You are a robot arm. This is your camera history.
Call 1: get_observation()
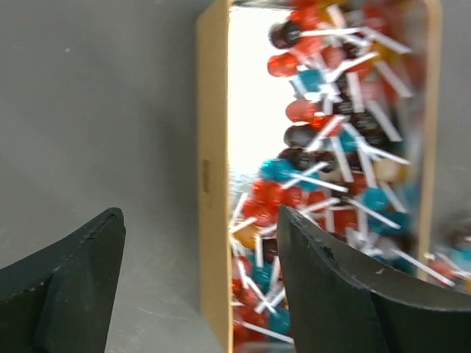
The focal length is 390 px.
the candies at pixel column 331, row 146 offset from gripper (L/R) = right 7.9 centimeters
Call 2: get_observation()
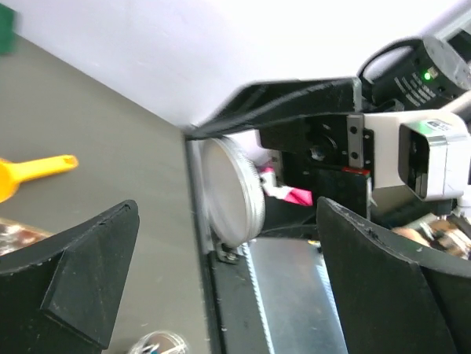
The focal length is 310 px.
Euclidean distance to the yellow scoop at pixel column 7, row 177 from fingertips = 34.0 centimeters
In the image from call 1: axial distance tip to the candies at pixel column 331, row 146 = 7.8 centimeters
